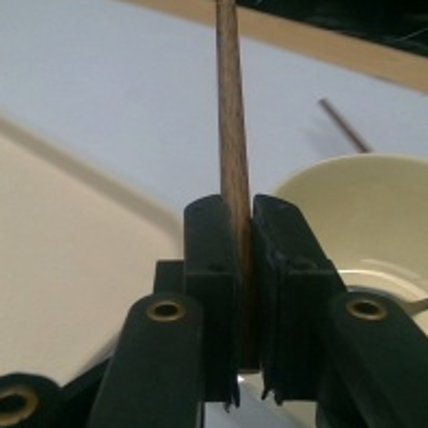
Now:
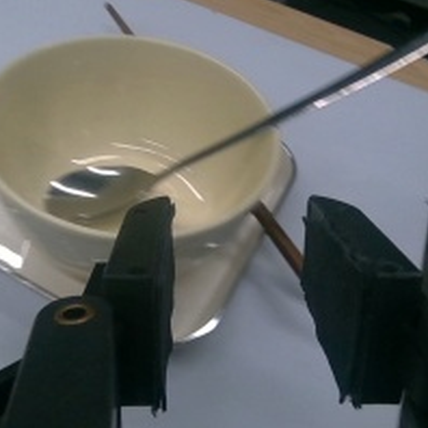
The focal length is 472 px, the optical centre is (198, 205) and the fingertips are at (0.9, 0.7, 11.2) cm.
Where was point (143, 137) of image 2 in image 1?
[392, 257]
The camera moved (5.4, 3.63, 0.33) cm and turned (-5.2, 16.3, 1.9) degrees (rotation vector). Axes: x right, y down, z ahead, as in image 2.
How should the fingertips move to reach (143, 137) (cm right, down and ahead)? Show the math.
Match in image 1: (392, 257)
Lens distortion: small
Without the rotation = (392, 257) rotated by (5.2, -16.3, -1.9) degrees = (248, 208)
Disparity in x = 248 - 143 = 105 px
Pixels from centre = 248 - 198 = 50 px
Depth = (focal length × move right - pixels from centre × move ahead) / disparity = (472 × 5.4 - 50 × 0.33) / 105 = (2548.8 - 16.5) / 105 = 2532.3 / 105 = 24.1 cm
Right of the camera = (x - centre x) × depth / focal length = (143 - 198) × 24.1 / 472 = -2.8 cm
Down from the camera = (y - centre y) × depth / focal length = (137 - 205) × 24.1 / 472 = -3.5 cm
From the fingertips = (right, down, depth) - fingertips = (-2.8, -3.5, 24.1) - (0.9, 0.7, 11.2) = (-3.7, -4.2, 12.9) cm
Would closing now pinch that exact spot? no
